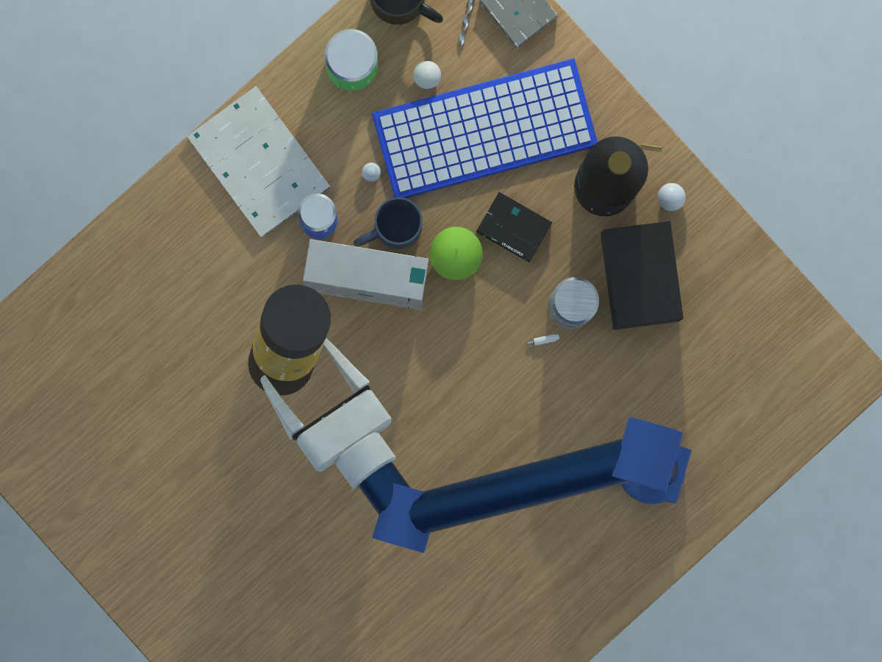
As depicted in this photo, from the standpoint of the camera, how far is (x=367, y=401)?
4213 mm

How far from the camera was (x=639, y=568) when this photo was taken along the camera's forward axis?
14.926 ft

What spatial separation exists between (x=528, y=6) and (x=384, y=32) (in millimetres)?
211

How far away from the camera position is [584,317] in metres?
4.446

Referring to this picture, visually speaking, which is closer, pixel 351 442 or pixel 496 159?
pixel 351 442

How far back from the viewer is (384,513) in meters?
4.178

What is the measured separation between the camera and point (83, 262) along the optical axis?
14.968 feet

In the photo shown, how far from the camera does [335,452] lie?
4189 millimetres

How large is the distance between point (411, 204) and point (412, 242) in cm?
5.5

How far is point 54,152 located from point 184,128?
22.9 cm

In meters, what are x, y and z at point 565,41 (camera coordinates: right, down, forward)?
(0.179, -0.415, 4.590)

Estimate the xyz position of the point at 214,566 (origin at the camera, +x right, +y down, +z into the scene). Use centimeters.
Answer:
(-32.2, 33.5, 454.1)

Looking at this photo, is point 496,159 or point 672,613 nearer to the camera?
point 496,159

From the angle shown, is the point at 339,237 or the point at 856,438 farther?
the point at 856,438

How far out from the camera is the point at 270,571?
454.2cm

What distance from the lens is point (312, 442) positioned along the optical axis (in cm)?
418.8

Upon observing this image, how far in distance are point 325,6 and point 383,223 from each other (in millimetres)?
1040

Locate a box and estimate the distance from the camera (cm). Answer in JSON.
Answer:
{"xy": [365, 274], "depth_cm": 435.8}

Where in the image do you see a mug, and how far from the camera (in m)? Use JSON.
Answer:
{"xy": [403, 11], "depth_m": 4.585}
